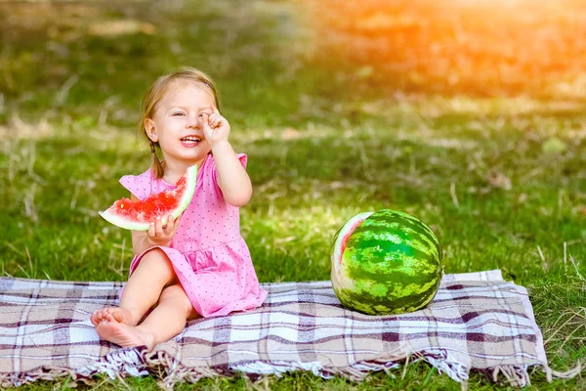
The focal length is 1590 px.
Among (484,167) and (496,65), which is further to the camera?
(496,65)

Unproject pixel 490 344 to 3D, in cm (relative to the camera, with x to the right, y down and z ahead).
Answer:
(90, 67, 721)

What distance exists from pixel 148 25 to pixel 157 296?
20.6 metres

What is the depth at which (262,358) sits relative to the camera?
6.99 meters

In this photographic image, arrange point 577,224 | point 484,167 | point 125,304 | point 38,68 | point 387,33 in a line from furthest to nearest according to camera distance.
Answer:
point 387,33
point 38,68
point 484,167
point 577,224
point 125,304

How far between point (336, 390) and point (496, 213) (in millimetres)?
5783

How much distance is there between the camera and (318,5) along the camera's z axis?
3242cm

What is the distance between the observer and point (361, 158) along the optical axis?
15.5m

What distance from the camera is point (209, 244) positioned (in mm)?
8426

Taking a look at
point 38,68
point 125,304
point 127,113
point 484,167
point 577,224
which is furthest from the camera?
point 38,68

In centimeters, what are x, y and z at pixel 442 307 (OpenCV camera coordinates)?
(76, 56, 804)

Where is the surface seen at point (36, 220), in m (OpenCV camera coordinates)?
(-1.95, 0.19, 12.09)

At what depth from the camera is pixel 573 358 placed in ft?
23.7

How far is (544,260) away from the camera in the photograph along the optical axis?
32.8ft

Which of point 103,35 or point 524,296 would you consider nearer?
point 524,296

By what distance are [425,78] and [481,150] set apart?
7.72 m

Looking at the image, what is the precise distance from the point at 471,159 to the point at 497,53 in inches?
443

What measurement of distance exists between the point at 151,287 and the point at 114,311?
2.19 feet

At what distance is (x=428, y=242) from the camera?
781 cm

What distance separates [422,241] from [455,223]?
420 centimetres

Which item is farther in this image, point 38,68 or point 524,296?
point 38,68

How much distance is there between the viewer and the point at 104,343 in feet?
23.6

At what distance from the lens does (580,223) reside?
469 inches
